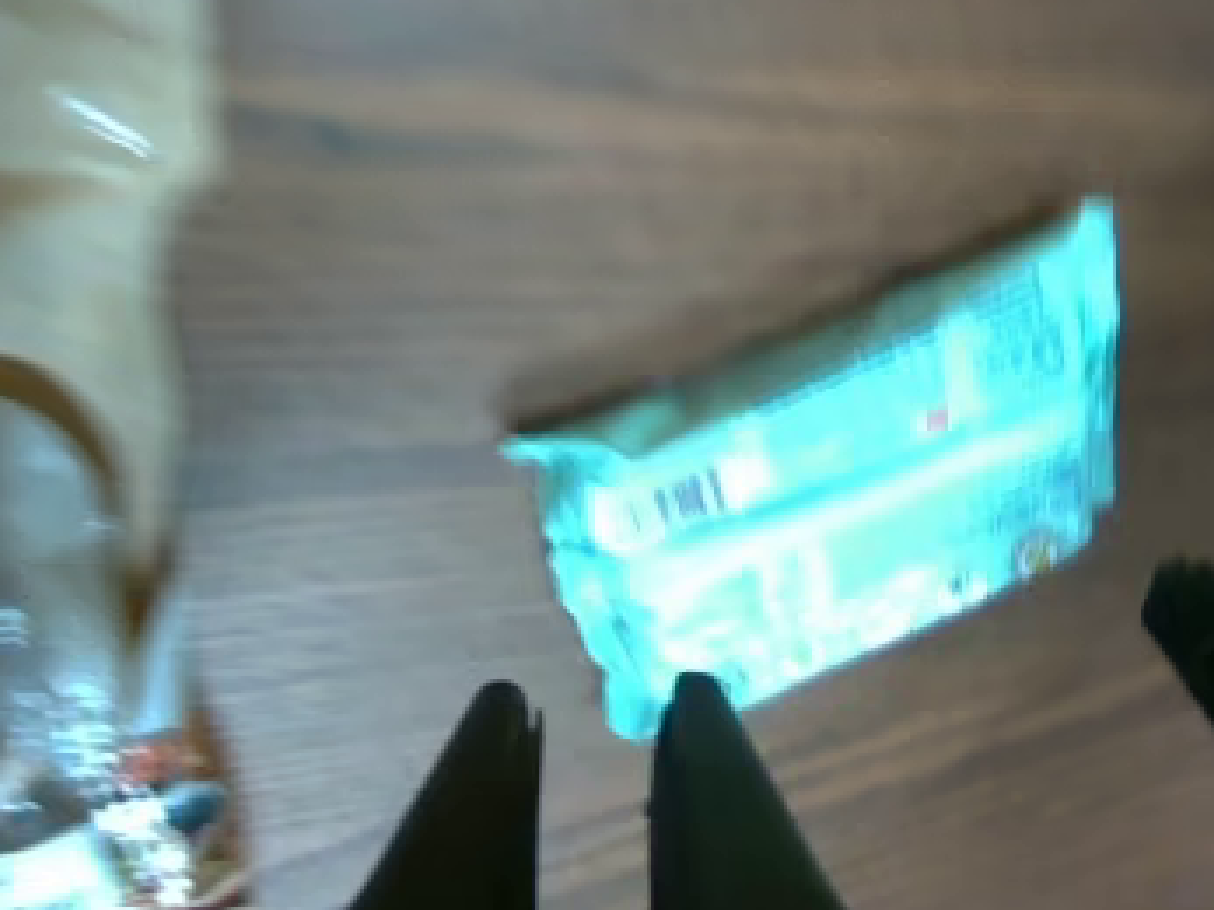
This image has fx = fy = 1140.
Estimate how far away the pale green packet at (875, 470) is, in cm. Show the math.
True size ≈ 12.6 cm
Opposite edges: (566, 597), (1112, 373)
Size in the image = √((1112 - 566)² + (597 - 373)²) = 590 px
Depth = focal length · true size / size in the image = 1140 · 12.6 / 590 = 24.3 cm
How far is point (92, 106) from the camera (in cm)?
17.0
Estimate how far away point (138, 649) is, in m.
0.205
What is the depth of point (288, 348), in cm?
21.0
